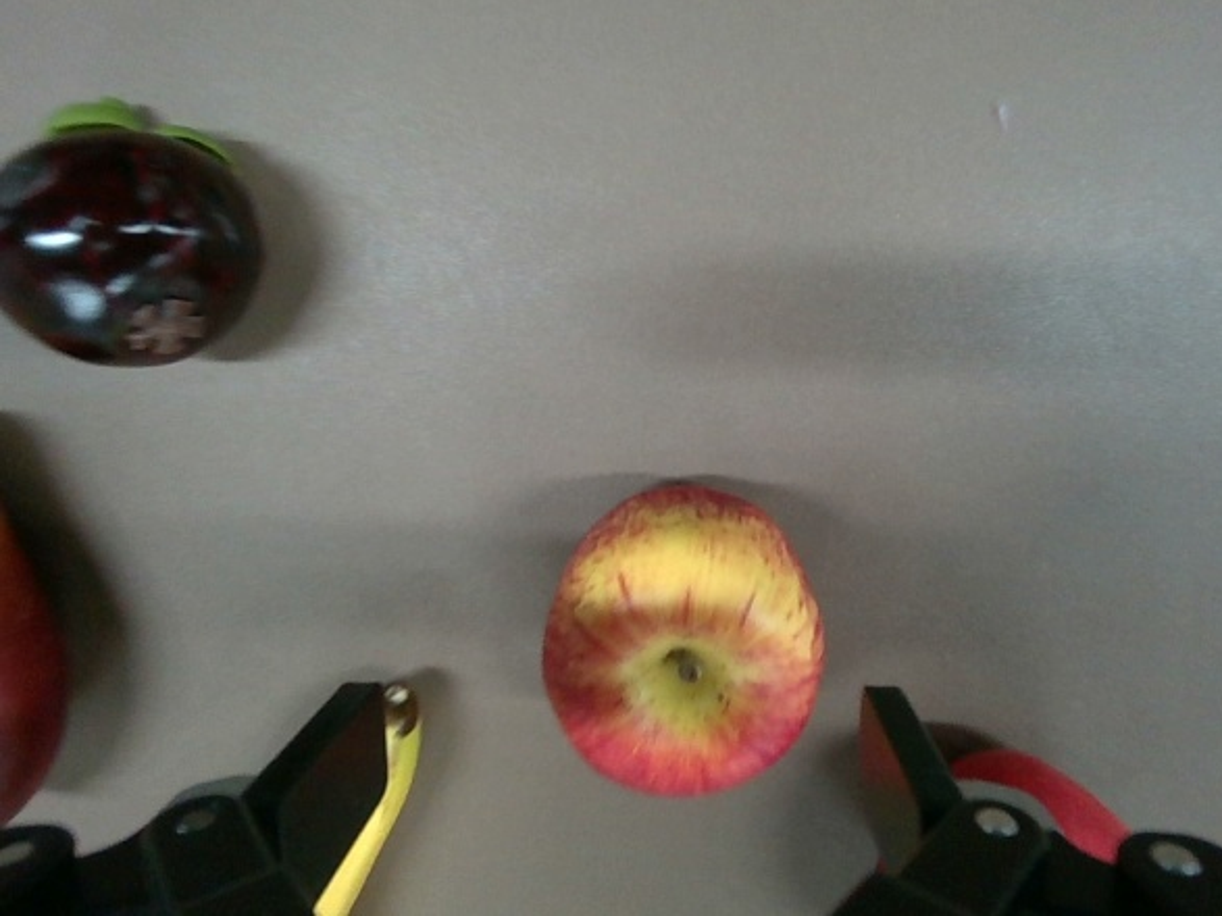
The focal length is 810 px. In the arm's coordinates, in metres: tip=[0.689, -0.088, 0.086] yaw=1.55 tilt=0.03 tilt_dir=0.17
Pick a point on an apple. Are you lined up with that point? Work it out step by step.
Apple: at (685, 635)
Going straight down, the gripper lands at: (627, 683)
Offset right in the image ≈ 0.013 m
Offset up in the image ≈ 0.012 m
Image right, in the arm's axes = (cos(yaw), sin(yaw)) = (cos(1.55), sin(1.55)) = (0.021, 1.000)
Image up, in the arm's axes = (-sin(yaw), cos(yaw)) = (-1.000, 0.021)
Move = offset right × image right + offset up × image up = 0.013 × (0.021, 1.000) + 0.012 × (-1.000, 0.021) = (-0.012, 0.013) m
Goal = tip + move = (0.689, -0.088) + (-0.012, 0.013) = (0.677, -0.075) m
Length of the move = √((-0.012)² + 0.013²) = 0.018 m
Lined up (within 0.02 m)? 0.018 < 0.02, so yes
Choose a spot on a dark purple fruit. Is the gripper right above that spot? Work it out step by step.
Dark purple fruit: at (123, 248)
Going straight down, the gripper lands at: (627, 683)
Offset right in the image ≈ -0.115 m
Offset up in the image ≈ 0.102 m
Image right, in the arm's axes = (cos(yaw), sin(yaw)) = (cos(1.55), sin(1.55)) = (0.021, 1.000)
Image up, in the arm's axes = (-sin(yaw), cos(yaw)) = (-1.000, 0.021)
Move = offset right × image right + offset up × image up = -0.115 × (0.021, 1.000) + 0.102 × (-1.000, 0.021) = (-0.104, -0.113) m
Goal = tip + move = (0.689, -0.088) + (-0.104, -0.113) = (0.585, -0.201) m
Length of the move = √((-0.104)² + (-0.113)²) = 0.154 m
Lined up (within 0.02 m)? 0.154 ≥ 0.02, so no
